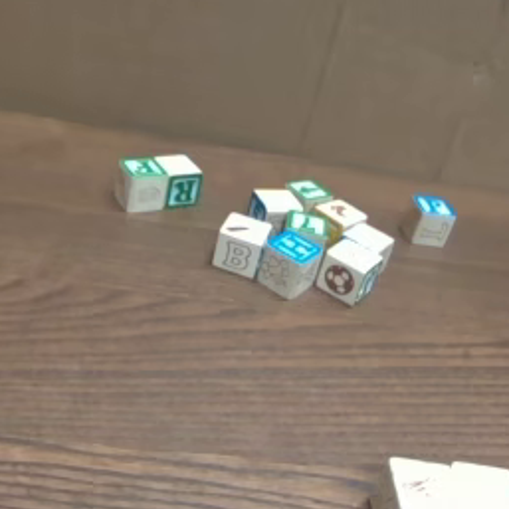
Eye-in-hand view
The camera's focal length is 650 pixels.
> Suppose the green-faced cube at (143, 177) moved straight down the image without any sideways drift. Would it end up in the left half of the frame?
yes
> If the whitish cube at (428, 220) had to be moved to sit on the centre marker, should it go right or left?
left
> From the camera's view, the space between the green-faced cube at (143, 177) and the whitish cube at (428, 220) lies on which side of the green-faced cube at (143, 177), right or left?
right
